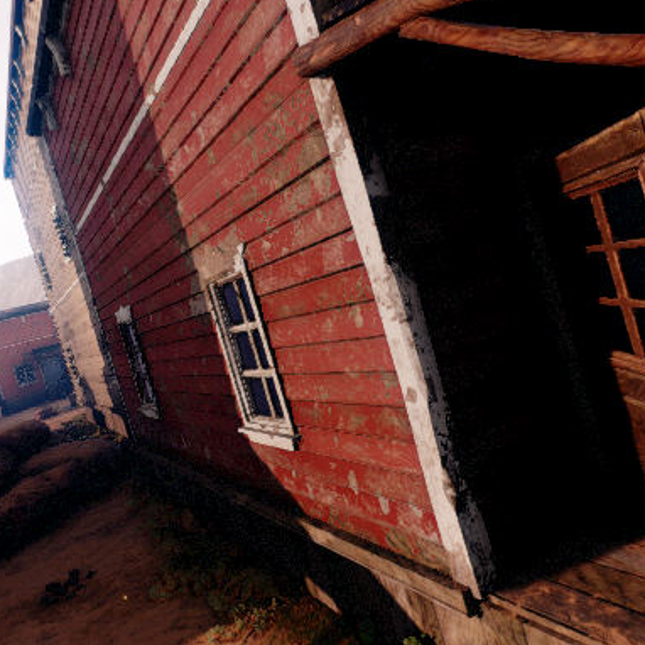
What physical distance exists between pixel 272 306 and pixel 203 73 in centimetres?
185

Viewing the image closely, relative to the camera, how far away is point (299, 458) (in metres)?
4.47

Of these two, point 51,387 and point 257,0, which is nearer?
point 257,0

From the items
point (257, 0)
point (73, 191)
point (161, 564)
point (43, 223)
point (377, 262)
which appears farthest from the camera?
point (43, 223)

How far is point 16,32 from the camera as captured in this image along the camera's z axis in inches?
496

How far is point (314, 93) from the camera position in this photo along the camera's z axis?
3009mm

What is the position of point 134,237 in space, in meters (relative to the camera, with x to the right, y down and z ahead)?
(-2.41, -1.08, 6.57)

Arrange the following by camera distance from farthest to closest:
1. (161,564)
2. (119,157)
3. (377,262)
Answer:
(161,564) > (119,157) > (377,262)

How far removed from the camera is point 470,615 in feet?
10.2

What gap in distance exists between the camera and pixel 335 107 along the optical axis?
293 cm

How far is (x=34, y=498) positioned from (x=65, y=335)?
12.7m

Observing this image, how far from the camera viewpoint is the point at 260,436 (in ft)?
15.9

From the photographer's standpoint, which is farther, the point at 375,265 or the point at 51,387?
the point at 51,387

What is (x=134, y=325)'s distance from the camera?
24.9ft

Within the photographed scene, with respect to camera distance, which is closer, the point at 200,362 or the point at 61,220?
the point at 200,362

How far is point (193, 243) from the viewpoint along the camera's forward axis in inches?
198

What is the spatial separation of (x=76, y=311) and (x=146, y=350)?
10763mm

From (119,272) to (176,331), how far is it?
2.05m

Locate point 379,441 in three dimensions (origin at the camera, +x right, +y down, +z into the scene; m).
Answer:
(0.33, 0.75, 3.50)

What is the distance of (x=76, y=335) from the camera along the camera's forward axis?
1803cm

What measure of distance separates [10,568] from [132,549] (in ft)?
7.23

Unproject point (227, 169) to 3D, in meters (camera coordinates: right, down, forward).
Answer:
(-0.76, -1.18, 4.10)

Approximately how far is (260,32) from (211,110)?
938 millimetres
